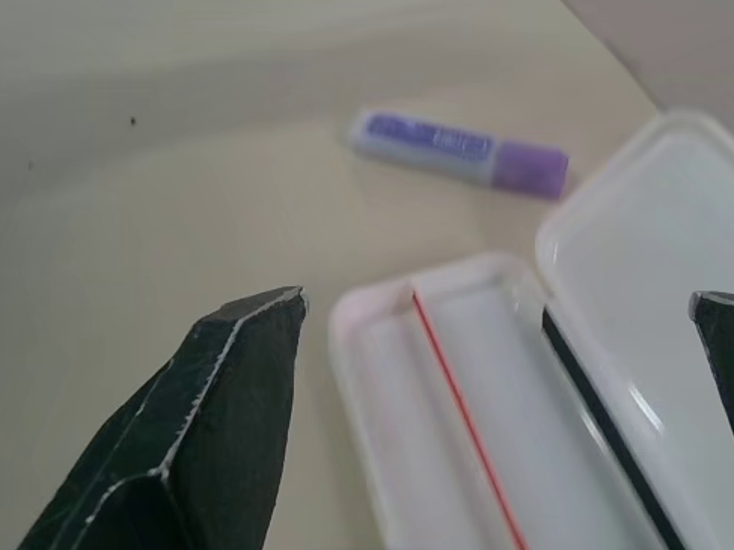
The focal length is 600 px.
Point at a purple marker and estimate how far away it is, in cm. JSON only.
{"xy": [528, 168], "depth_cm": 29.7}
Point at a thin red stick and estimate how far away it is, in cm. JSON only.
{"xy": [424, 318], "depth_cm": 24.6}
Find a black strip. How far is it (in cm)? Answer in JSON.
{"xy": [599, 409], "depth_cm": 21.7}
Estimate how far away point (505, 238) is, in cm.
28.1
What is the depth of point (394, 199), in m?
0.294
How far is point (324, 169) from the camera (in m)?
0.306
